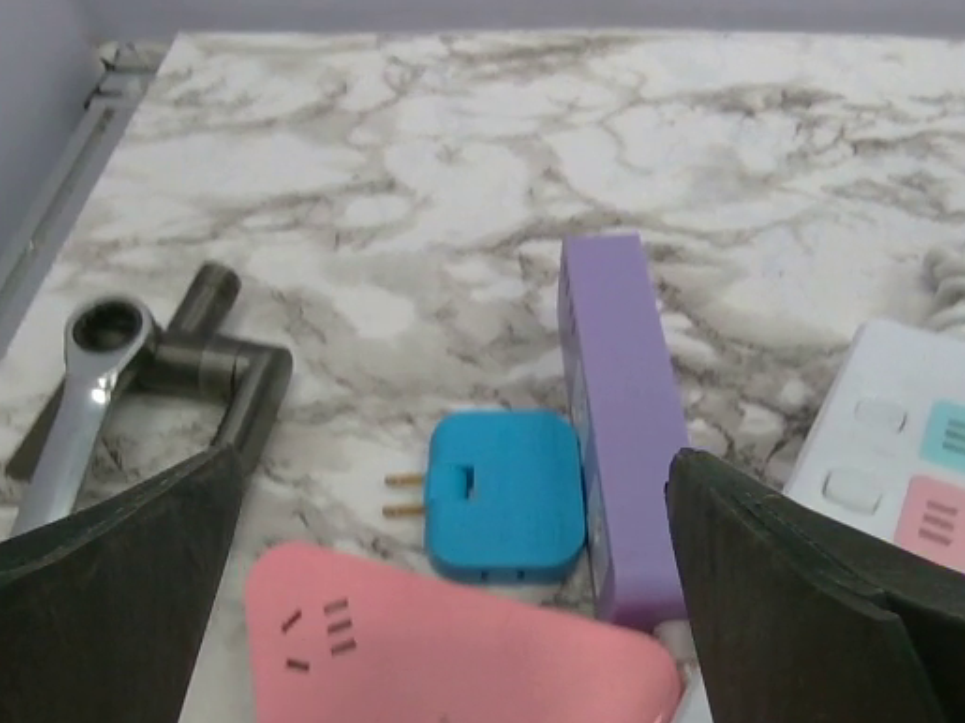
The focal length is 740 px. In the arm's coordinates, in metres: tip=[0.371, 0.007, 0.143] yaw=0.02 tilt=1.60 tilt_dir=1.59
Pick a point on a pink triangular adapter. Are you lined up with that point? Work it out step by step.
Pink triangular adapter: pixel (445, 690)
Going straight down, the gripper lands at: (463, 630)
Offset right in the image ≈ -0.005 m
Offset up in the image ≈ -0.016 m
Image right, in the arm's axes = (cos(yaw), sin(yaw)) = (cos(0.02), sin(0.02)) = (1.000, 0.020)
Image up, in the arm's axes = (-sin(yaw), cos(yaw)) = (-0.020, 1.000)
Move = offset right * image right + offset up * image up = -0.005 * (1.000, 0.020) + (-0.016) * (-0.020, 1.000) = (-0.005, -0.016) m
Goal = tip + move = (0.371, 0.007) + (-0.005, -0.016) = (0.366, -0.009) m
Distance to move = sqrt((-0.005)^2 + (-0.016)^2) = 0.017 m
Lined up (within 0.02 m)? 0.017 < 0.02, so yes
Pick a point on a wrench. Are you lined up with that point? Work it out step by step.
Wrench: pixel (85, 399)
Going straight down, the gripper lands at: (463, 630)
Offset right in the image ≈ -0.141 m
Offset up in the image ≈ 0.088 m
Image right, in the arm's axes = (cos(yaw), sin(yaw)) = (cos(0.02), sin(0.02)) = (1.000, 0.020)
Image up, in the arm's axes = (-sin(yaw), cos(yaw)) = (-0.020, 1.000)
Move = offset right * image right + offset up * image up = -0.141 * (1.000, 0.020) + 0.088 * (-0.020, 1.000) = (-0.143, 0.085) m
Goal = tip + move = (0.371, 0.007) + (-0.143, 0.085) = (0.228, 0.092) m
Distance to move = sqrt((-0.143)^2 + 0.085^2) = 0.166 m
Lined up (within 0.02 m)? 0.166 >= 0.02, so no
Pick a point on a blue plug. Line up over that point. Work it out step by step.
Blue plug: pixel (504, 495)
Going straight down, the gripper lands at: (463, 630)
Offset right in the image ≈ 0.013 m
Offset up in the image ≈ 0.059 m
Image right, in the arm's axes = (cos(yaw), sin(yaw)) = (cos(0.02), sin(0.02)) = (1.000, 0.020)
Image up, in the arm's axes = (-sin(yaw), cos(yaw)) = (-0.020, 1.000)
Move = offset right * image right + offset up * image up = 0.013 * (1.000, 0.020) + 0.059 * (-0.020, 1.000) = (0.012, 0.059) m
Goal = tip + move = (0.371, 0.007) + (0.012, 0.059) = (0.383, 0.066) m
Distance to move = sqrt(0.012^2 + 0.059^2) = 0.060 m
Lined up before moving (within 0.02 m)? 0.060 >= 0.02, so no
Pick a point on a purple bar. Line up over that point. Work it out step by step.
Purple bar: pixel (619, 413)
Going straight down, the gripper lands at: (463, 630)
Offset right in the image ≈ 0.050 m
Offset up in the image ≈ 0.070 m
Image right, in the arm's axes = (cos(yaw), sin(yaw)) = (cos(0.02), sin(0.02)) = (1.000, 0.020)
Image up, in the arm's axes = (-sin(yaw), cos(yaw)) = (-0.020, 1.000)
Move = offset right * image right + offset up * image up = 0.050 * (1.000, 0.020) + 0.070 * (-0.020, 1.000) = (0.049, 0.071) m
Goal = tip + move = (0.371, 0.007) + (0.049, 0.071) = (0.420, 0.078) m
Distance to move = sqrt(0.049^2 + 0.071^2) = 0.086 m
Lined up before moving (within 0.02 m)? 0.086 >= 0.02, so no
